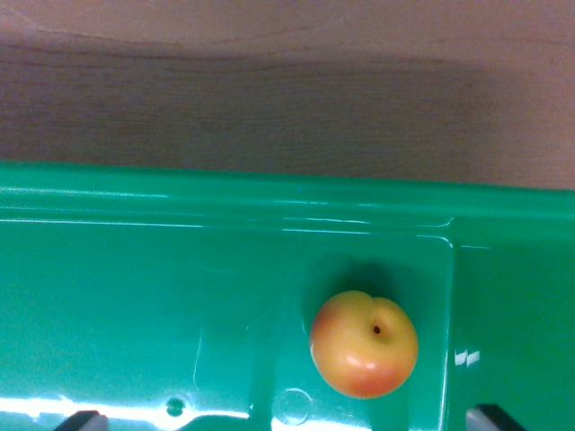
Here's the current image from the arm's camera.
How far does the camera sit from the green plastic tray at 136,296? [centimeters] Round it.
The camera is 34 cm from the green plastic tray at 136,296.
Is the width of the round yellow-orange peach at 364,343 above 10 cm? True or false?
False
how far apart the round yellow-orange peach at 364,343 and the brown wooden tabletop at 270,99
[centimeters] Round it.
Estimated: 16 cm.
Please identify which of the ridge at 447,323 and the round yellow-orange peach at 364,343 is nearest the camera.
The round yellow-orange peach is nearer.
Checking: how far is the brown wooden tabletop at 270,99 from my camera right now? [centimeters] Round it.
The camera is 34 cm from the brown wooden tabletop at 270,99.
